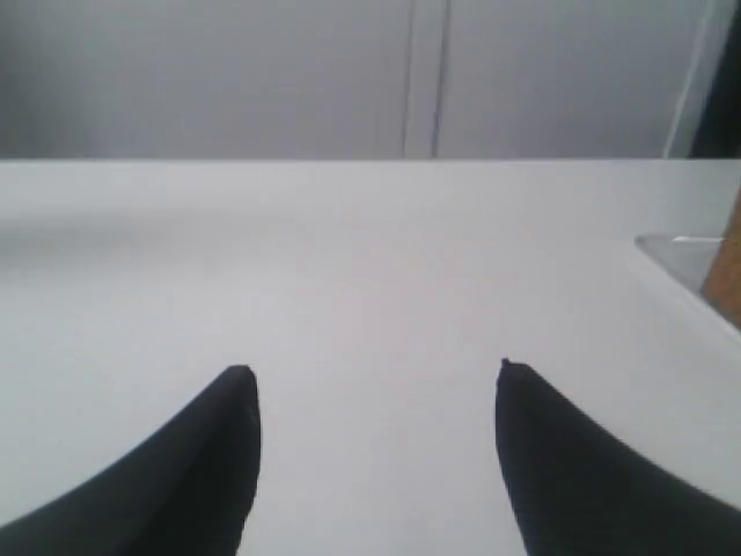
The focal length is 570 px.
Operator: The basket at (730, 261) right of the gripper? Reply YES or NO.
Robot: YES.
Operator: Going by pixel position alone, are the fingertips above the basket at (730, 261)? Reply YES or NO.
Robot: NO.
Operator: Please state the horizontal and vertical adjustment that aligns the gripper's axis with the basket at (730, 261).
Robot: Right by 25.6 cm / down by 7.8 cm.
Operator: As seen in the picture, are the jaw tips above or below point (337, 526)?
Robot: Above.
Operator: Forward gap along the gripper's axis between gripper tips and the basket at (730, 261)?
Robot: About 28.1 cm.
